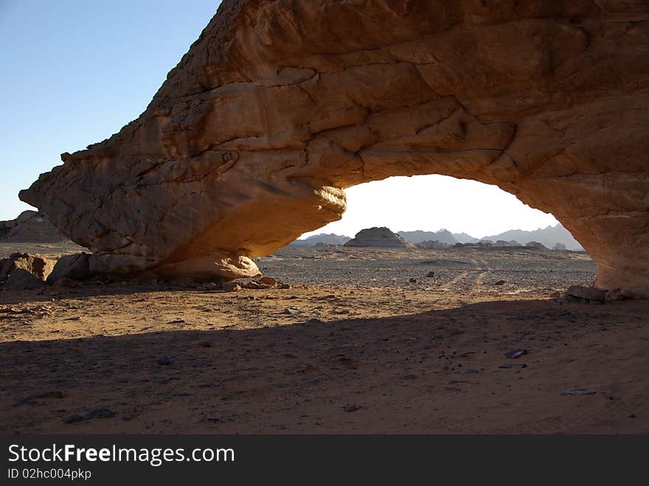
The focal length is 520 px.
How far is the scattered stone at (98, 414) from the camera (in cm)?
393.8
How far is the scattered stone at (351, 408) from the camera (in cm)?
395.1
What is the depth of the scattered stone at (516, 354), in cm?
541.4
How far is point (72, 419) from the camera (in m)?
3.816
